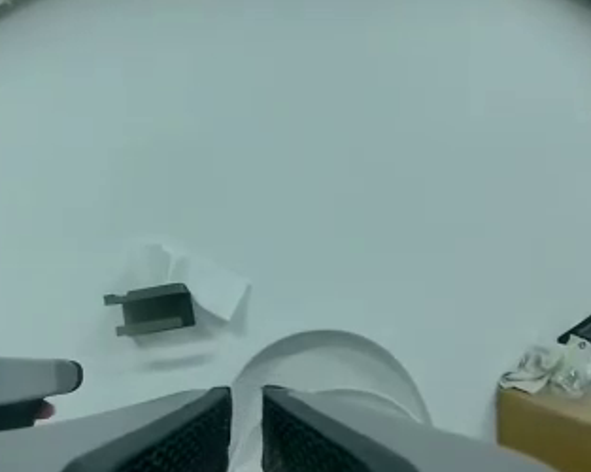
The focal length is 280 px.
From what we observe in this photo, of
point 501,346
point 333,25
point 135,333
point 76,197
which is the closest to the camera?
point 135,333

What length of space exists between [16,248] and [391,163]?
1.068 meters

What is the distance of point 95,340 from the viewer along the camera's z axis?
55.5 centimetres

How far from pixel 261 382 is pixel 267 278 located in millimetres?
247

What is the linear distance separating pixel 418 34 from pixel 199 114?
2.702ft

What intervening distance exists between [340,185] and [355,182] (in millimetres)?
42

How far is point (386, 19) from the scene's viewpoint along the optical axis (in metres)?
0.879

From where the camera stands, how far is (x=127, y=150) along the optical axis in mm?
661

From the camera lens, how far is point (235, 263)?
2.102 feet

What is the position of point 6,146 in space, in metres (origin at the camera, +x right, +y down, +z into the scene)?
(-0.916, -0.303, 0.615)

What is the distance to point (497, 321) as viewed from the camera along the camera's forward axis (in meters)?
0.708

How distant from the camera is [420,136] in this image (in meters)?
0.781

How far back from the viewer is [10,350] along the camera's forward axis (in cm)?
50.6

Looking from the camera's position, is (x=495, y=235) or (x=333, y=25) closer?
(x=495, y=235)

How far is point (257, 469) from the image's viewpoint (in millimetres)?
402

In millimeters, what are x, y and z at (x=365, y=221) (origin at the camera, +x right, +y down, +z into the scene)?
(172, -35, 704)

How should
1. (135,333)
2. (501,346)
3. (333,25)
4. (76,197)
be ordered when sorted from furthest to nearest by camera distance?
(333,25)
(501,346)
(76,197)
(135,333)

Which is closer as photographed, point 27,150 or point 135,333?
point 135,333

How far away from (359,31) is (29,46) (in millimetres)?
1250

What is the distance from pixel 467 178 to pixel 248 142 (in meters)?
0.624

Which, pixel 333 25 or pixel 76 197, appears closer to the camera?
pixel 76 197

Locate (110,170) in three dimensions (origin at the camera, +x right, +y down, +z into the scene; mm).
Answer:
(-483, -177, 643)

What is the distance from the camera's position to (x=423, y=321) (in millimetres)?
677
